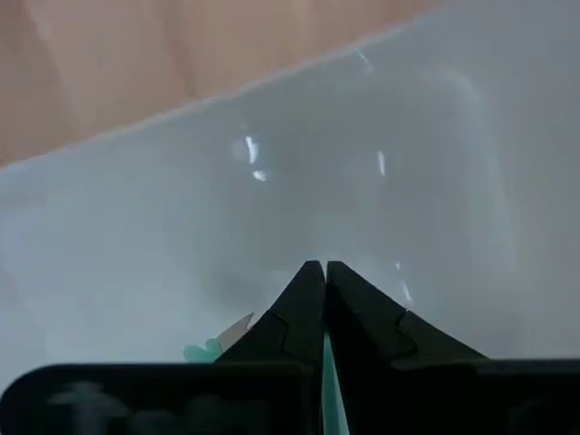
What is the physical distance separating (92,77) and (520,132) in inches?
5.78

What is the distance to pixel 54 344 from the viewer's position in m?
0.154

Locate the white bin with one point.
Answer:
(515, 145)

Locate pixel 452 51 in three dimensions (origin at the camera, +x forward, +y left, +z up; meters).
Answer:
(0.129, -0.054, 0.055)

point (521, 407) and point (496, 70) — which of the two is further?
point (496, 70)

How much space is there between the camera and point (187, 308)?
0.142m

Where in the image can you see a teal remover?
[201, 353]

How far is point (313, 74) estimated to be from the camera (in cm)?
13.1

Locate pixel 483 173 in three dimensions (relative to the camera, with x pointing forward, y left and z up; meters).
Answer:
(0.138, -0.069, 0.016)

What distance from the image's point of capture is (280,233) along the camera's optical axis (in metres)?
0.137

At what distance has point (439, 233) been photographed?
0.140 metres

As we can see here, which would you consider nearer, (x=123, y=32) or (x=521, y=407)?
(x=521, y=407)

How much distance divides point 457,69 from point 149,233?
0.390 feet

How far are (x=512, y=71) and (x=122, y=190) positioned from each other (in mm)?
138

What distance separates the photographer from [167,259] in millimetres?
139

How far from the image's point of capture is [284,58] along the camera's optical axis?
0.427 feet

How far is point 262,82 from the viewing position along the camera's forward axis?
0.432ft

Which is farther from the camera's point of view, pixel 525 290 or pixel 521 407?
pixel 525 290

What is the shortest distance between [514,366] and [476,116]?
0.382 ft
